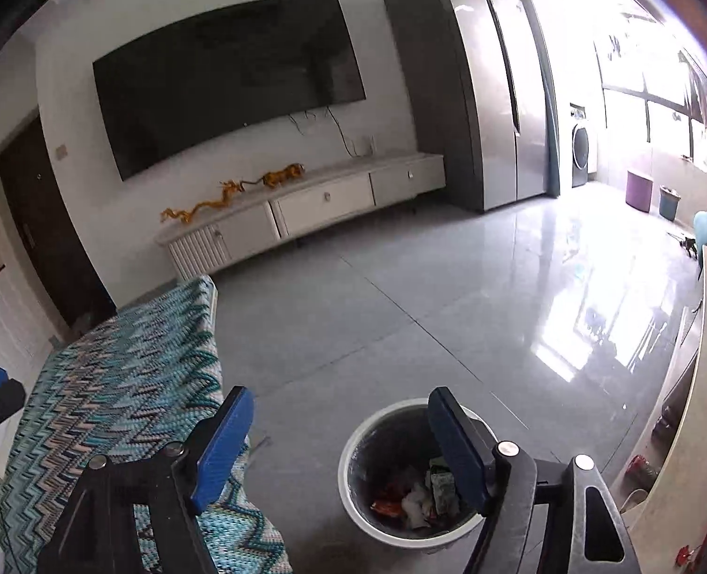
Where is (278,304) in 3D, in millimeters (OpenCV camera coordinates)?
(-338, 76, 1277)

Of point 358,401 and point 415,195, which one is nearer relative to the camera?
point 358,401

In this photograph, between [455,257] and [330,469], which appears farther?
[455,257]

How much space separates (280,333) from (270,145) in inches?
46.34

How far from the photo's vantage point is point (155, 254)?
1500 millimetres

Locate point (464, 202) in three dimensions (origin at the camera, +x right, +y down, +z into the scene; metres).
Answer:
(0.762, -0.596, 1.832)

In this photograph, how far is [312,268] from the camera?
4.926 ft

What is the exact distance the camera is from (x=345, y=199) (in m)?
1.64

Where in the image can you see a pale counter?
[693, 412]

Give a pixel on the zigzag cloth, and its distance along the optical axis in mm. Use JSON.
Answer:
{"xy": [125, 379], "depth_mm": 320}

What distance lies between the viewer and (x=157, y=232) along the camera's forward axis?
145.4cm

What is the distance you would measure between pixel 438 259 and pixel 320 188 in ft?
2.45

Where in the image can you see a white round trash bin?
(360, 501)

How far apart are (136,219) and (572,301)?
2.29 m

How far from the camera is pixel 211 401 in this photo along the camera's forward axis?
10.63 inches

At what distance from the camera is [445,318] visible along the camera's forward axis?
100.8 cm

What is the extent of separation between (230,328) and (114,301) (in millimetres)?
1129

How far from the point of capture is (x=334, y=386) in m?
0.84

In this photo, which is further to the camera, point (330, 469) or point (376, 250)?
point (376, 250)

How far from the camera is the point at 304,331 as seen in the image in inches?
42.88
